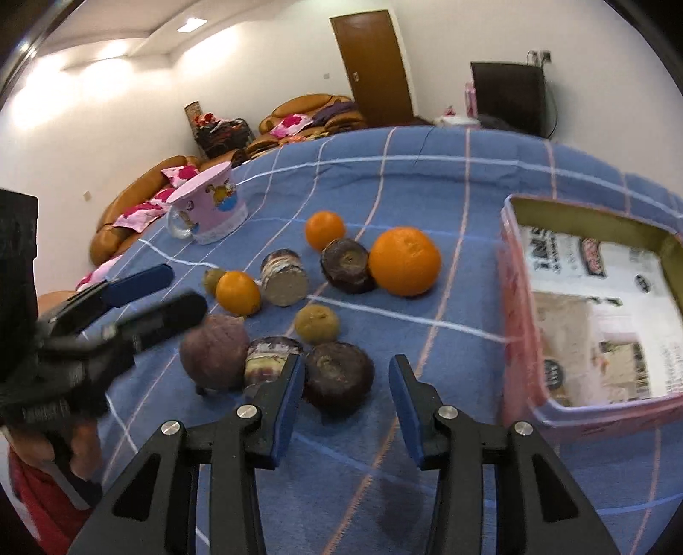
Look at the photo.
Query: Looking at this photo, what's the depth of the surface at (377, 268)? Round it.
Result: About 17 centimeters from the camera.
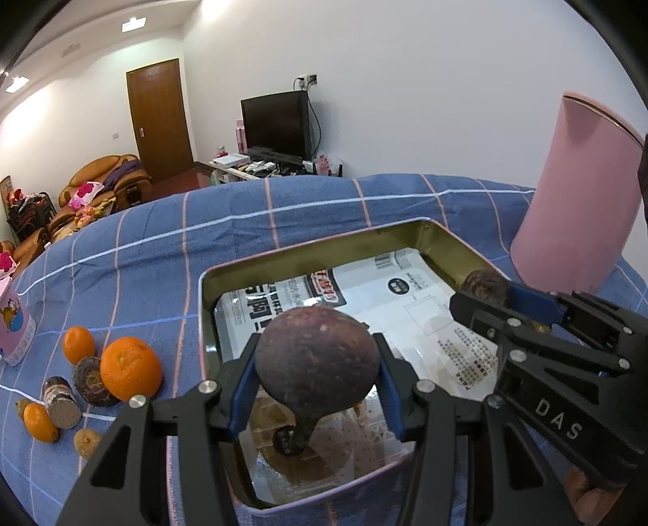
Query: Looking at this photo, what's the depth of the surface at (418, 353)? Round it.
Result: About 16 centimeters from the camera.
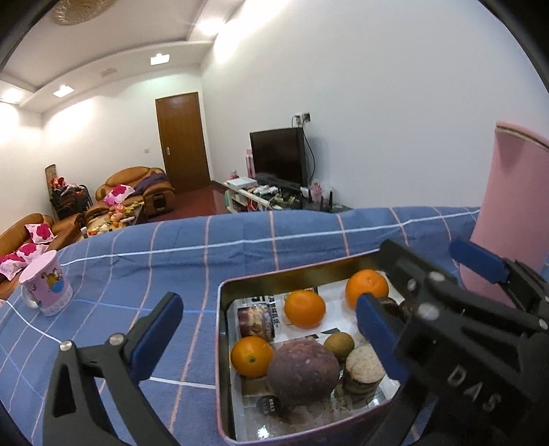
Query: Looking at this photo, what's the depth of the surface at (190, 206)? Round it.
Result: About 321 centimeters from the camera.
